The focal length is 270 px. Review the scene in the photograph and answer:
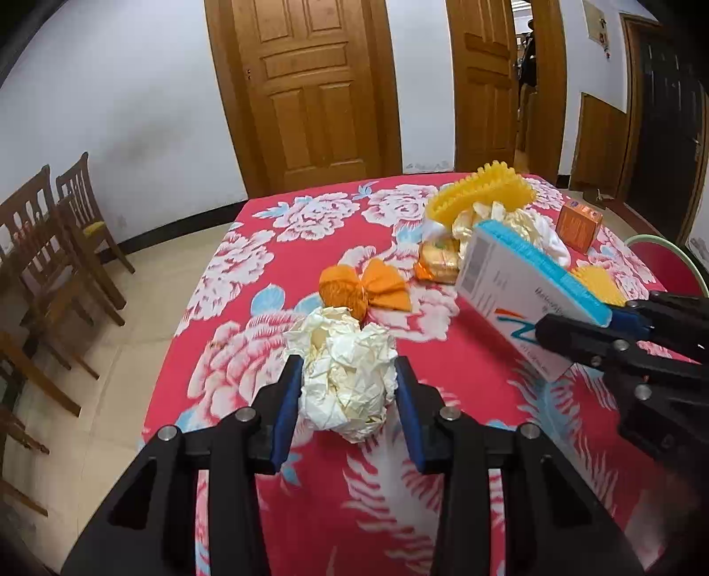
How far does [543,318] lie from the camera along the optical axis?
0.11 m

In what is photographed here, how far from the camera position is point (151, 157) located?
4.033ft

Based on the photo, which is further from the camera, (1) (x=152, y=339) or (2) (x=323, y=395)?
(1) (x=152, y=339)

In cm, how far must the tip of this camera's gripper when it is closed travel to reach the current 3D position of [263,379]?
7.3

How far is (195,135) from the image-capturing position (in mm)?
1215

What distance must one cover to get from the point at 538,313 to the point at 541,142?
7.630ft

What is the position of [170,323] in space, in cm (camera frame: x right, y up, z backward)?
(-81.9, -13.9, -103.3)

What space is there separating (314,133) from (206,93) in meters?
0.74

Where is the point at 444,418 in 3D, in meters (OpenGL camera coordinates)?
(0.028, -0.038, -0.074)

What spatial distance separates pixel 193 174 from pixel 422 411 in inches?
71.85

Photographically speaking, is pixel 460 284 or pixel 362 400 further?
pixel 460 284

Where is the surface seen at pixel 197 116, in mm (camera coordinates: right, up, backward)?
(-886, 1014, -1138)

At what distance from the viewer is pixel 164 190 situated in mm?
1401

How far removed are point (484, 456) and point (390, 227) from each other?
26.2 centimetres

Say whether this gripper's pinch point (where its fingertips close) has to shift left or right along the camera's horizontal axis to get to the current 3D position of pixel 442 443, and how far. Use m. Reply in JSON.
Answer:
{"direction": "right", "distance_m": 0.027}

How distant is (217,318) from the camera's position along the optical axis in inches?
8.57

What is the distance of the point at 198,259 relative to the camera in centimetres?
138.2

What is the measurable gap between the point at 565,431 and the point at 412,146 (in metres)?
1.64

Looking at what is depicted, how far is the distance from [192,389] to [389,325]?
0.494 ft

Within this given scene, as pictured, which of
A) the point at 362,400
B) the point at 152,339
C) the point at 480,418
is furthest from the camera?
the point at 152,339

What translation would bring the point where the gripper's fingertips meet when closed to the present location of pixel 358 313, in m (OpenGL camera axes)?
(0.005, 0.021, -0.051)

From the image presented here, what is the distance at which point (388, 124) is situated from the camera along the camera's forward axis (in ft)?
4.36

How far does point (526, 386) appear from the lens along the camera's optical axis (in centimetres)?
13.8

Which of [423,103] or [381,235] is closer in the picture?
[381,235]

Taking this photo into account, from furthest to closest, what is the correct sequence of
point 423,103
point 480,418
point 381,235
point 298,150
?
point 298,150 > point 423,103 > point 381,235 > point 480,418

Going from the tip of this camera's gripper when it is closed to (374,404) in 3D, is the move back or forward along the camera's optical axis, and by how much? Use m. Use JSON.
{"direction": "back", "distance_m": 0.037}

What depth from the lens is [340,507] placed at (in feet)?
0.34
